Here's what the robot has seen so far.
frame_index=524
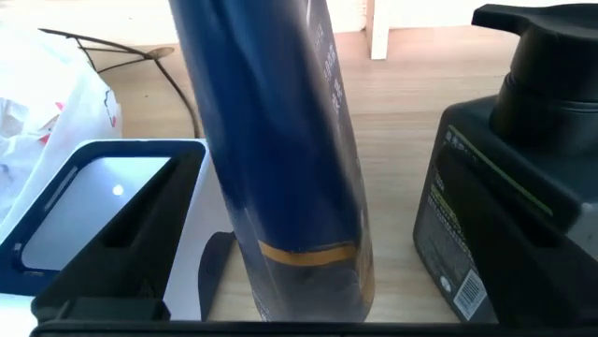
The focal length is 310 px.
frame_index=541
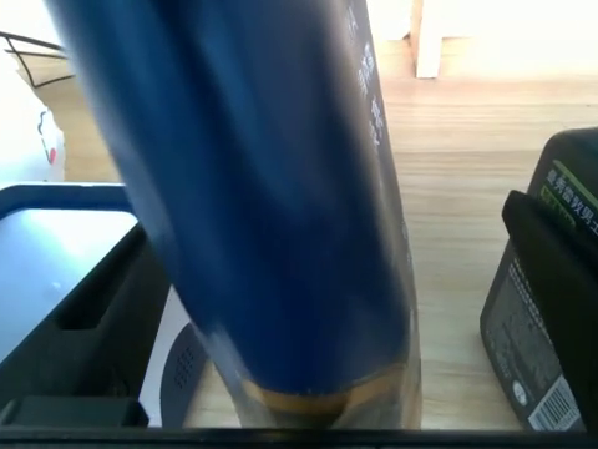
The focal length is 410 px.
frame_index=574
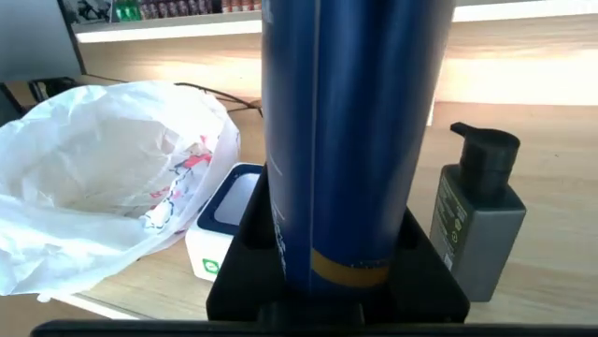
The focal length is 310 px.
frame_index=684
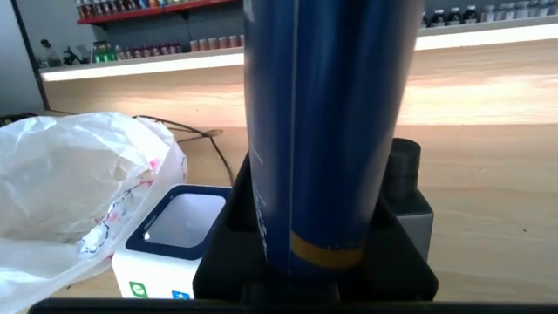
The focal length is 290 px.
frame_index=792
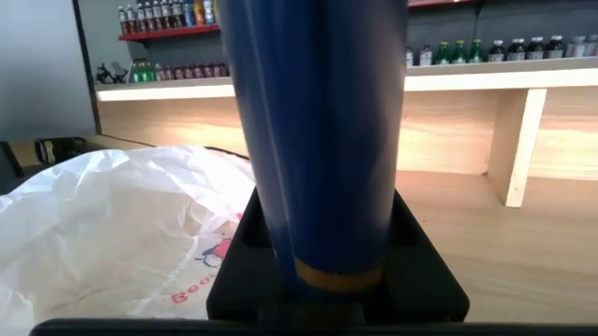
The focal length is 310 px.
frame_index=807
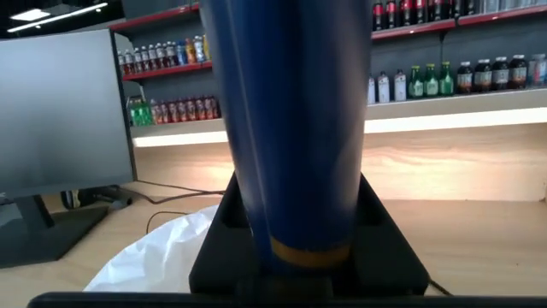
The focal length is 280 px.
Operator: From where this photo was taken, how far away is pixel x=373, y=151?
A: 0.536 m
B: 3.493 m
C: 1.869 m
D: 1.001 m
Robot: A: 0.536 m
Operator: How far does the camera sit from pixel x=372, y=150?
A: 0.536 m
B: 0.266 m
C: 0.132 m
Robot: A: 0.536 m
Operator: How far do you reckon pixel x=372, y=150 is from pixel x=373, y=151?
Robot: 0.004 m
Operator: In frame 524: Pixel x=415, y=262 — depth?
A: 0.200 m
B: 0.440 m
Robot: A: 0.200 m
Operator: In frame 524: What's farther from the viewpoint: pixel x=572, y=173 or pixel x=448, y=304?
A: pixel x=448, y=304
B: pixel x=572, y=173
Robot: A: pixel x=448, y=304
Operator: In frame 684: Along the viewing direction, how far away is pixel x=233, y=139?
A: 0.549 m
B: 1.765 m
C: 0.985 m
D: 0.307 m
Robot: A: 0.549 m
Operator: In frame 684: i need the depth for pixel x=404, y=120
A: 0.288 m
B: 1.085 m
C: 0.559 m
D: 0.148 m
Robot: C: 0.559 m
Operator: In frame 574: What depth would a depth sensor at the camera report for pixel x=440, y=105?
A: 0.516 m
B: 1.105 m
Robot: A: 0.516 m
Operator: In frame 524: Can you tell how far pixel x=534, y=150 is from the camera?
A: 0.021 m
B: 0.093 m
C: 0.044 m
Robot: B: 0.093 m
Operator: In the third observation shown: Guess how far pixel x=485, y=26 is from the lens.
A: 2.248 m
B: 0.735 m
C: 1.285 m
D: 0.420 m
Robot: D: 0.420 m
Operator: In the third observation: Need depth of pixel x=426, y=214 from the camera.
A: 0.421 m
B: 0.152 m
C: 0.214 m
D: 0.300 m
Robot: D: 0.300 m
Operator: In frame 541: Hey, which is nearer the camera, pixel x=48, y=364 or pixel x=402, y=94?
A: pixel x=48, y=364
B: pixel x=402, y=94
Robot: A: pixel x=48, y=364
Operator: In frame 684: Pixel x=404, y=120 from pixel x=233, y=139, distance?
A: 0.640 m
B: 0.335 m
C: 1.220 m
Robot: B: 0.335 m
